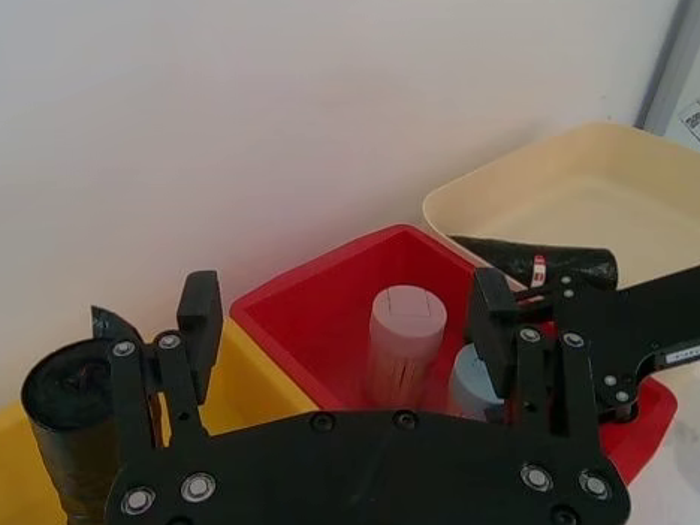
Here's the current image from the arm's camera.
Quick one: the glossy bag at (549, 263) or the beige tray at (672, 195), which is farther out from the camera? beige tray
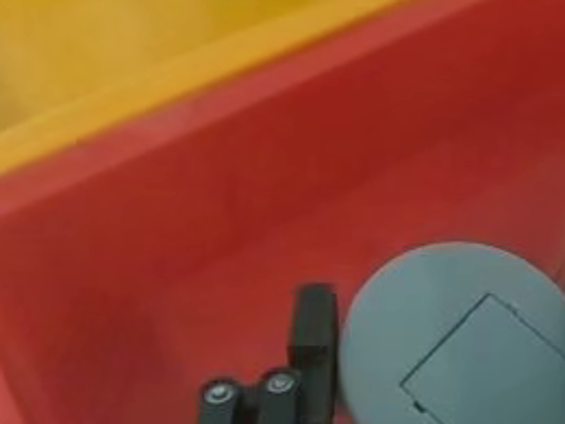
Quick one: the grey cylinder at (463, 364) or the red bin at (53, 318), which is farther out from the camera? red bin
